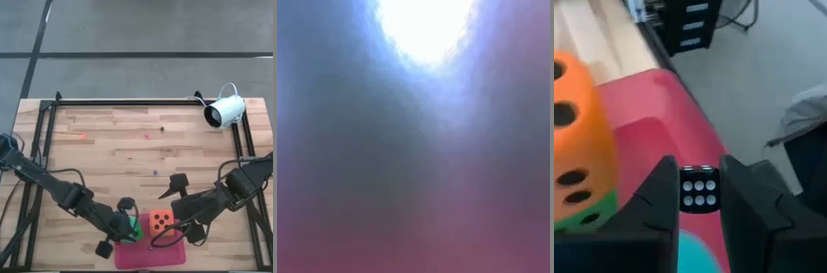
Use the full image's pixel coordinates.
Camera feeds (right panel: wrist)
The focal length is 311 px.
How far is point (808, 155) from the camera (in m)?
0.710
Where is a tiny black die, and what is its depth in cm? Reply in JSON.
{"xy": [697, 192], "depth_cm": 9.7}
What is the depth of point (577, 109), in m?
0.159
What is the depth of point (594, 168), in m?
0.168
